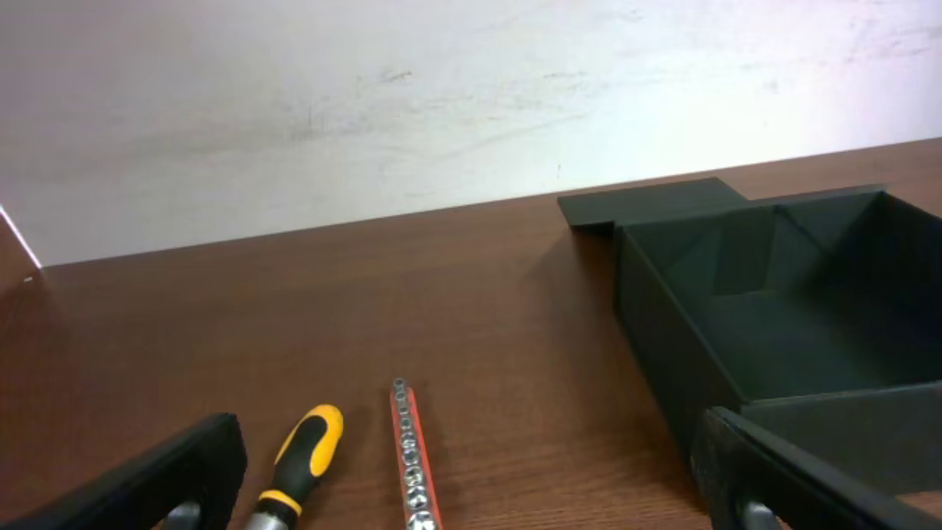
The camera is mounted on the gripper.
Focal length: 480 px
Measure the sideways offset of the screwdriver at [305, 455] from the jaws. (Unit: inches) 3.7 inches to the left.
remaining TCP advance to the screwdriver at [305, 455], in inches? Around 4.8 inches.
